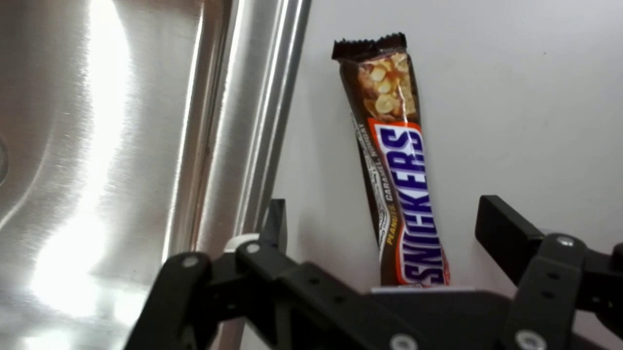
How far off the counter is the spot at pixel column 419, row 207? Around 3 cm
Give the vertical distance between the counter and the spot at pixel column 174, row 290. Around 9 cm
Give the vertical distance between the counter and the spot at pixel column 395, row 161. Around 3 cm
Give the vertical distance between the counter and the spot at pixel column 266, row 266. Around 8 cm
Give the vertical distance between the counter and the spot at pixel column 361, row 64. Around 2 cm
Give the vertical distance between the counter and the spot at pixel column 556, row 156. Around 0 cm
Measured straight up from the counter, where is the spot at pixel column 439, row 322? Around 10 cm
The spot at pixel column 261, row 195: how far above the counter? Around 0 cm
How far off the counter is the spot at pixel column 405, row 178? Around 3 cm
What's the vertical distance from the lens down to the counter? Around 18 cm
